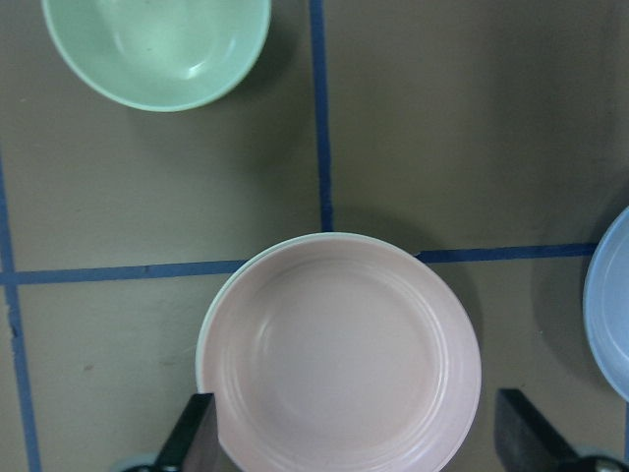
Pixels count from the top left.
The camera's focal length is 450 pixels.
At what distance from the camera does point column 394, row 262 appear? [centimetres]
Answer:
33.3 centimeters
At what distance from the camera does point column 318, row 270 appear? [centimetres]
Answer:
34.6 centimeters
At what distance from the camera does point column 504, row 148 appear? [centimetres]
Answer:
35.3 centimeters
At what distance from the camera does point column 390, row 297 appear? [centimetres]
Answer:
35.1 centimeters
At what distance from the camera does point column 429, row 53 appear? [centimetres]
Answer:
34.4 centimeters
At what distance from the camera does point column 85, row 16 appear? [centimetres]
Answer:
30.0 centimeters
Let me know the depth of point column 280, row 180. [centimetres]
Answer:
34.8 centimeters
